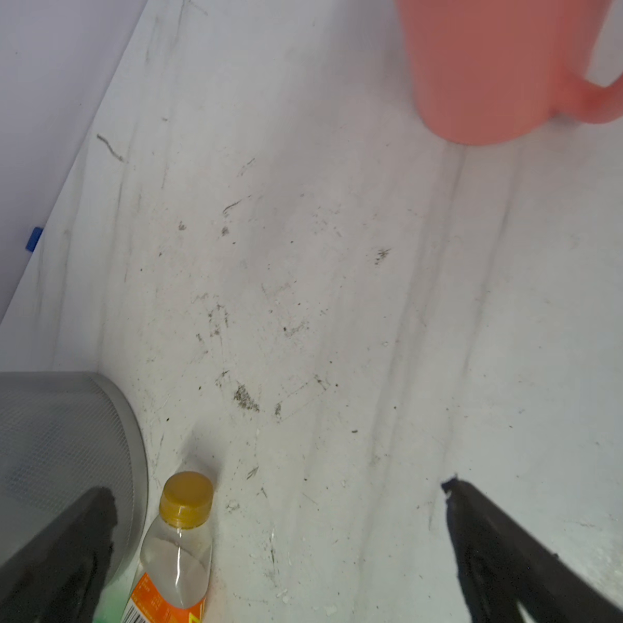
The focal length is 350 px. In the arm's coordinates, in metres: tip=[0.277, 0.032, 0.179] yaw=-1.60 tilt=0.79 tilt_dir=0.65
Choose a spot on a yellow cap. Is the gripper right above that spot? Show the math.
Yellow cap: at (186, 500)
Going straight down, the gripper lands at: (405, 408)
Error right in the picture ≈ -0.151 m
Error up in the picture ≈ -0.069 m
Picture right, in the arm's axes = (cos(yaw), sin(yaw)) = (cos(-1.60), sin(-1.60)) = (-0.029, -1.000)
Picture up, in the arm's axes = (-sin(yaw), cos(yaw)) = (1.000, -0.029)
Move = error right * picture right + error up * picture up = -0.151 * (-0.029, -1.000) + (-0.069) * (1.000, -0.029) = (-0.065, 0.153) m
New position = tip + move = (0.277, 0.032) + (-0.065, 0.153) = (0.212, 0.185) m
Distance to move = sqrt((-0.065)^2 + 0.153^2) = 0.166 m
Lined up (within 0.02 m)? 0.166 >= 0.02, so no
